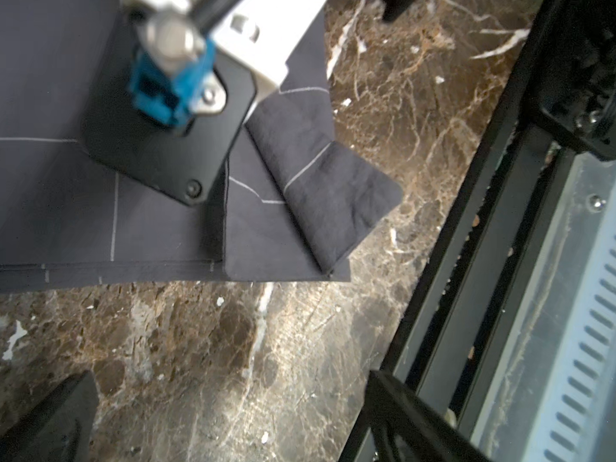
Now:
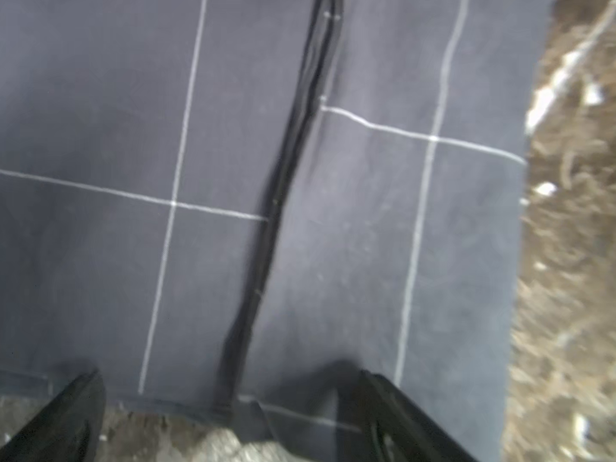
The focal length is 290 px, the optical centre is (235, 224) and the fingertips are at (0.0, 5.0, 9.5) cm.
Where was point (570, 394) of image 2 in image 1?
[385, 217]
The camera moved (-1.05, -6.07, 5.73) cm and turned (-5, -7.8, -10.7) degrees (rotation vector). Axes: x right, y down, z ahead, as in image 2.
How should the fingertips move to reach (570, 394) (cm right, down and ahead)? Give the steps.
Same point in image 1: (385, 217)
Lens distortion: small
Corrected for the turn = (385, 217) rotated by (5, 7.8, 10.7) degrees = (440, 224)
Parallax in y = 224 - 394 = -170 px
Pixels from centre = 224 - 224 = 0 px
Depth = (focal length × move down - pixels from centre × move ahead) / parallax = (290 × (-6.07) - 0 × 5.73) / (-170) = (-1760.3 - 0) / (-170) = -1760.3 / (-170) = 10.4 cm
Right of the camera ≈ 12.1 cm
Down from the camera ≈ 5.7 cm
From the fingertips = (right, down, depth) - fingertips = (12.1, 5.7, 10.4) - (0.0, 5.0, 9.5) = (12.1, 0.7, 0.9) cm
Between the fingers? no
